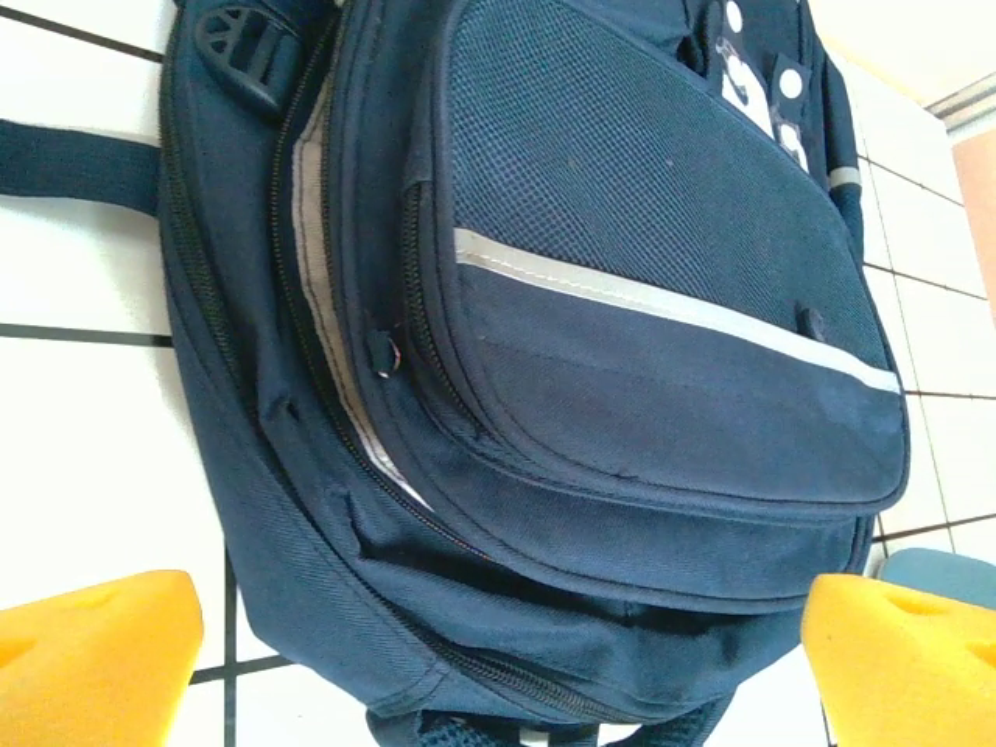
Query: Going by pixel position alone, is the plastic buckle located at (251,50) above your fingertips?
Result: Yes.
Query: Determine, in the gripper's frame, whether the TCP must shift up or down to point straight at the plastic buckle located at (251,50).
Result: Move the gripper up.
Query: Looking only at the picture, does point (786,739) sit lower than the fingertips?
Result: Yes.
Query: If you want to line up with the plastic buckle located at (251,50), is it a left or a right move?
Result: Left.
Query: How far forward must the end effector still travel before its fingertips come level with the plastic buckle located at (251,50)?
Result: Around 14.9 cm to go.
